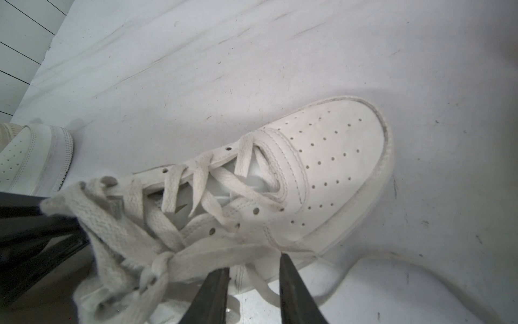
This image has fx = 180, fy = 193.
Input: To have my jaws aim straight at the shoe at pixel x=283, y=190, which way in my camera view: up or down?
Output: up
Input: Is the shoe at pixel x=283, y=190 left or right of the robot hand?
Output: right
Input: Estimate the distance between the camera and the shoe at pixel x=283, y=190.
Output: 0.109 meters
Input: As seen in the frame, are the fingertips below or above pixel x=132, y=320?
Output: above
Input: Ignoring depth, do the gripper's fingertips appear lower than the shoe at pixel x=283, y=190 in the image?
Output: yes
